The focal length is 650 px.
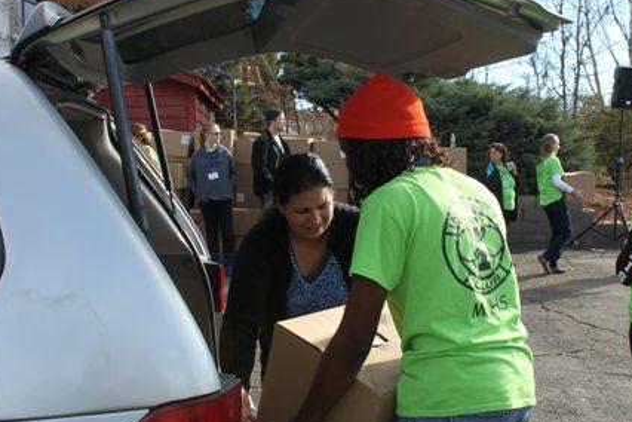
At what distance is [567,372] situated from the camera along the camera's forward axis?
4.79 metres

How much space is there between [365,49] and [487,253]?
94cm

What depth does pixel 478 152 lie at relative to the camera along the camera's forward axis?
12669mm

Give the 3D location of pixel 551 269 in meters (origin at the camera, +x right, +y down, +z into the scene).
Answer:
(3.17, 0.79, 8.54)

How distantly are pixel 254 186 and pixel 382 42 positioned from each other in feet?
20.6

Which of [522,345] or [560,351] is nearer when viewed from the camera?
[522,345]

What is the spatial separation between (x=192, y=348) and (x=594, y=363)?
4482mm

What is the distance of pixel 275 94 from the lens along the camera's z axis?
810 inches

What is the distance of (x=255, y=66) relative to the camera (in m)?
20.2

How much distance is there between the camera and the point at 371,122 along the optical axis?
174 cm

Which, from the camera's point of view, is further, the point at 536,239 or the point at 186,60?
the point at 536,239

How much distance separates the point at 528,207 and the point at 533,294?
4.16 metres

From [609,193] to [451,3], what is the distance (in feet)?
50.9

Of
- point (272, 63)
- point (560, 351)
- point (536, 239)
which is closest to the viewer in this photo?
point (560, 351)

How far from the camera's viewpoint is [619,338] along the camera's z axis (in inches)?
221

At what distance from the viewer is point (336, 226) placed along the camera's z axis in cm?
237

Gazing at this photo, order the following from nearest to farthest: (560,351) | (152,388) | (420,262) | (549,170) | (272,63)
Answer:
(152,388) → (420,262) → (560,351) → (549,170) → (272,63)

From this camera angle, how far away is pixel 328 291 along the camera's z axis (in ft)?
7.50

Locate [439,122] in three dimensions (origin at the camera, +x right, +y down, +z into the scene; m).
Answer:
(2.52, -1.79, 13.00)

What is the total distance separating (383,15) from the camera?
1.93 m

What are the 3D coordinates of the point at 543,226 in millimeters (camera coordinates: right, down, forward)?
(3997, 274, 11122)

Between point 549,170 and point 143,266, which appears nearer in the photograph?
point 143,266

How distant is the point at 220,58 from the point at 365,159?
3.00 ft
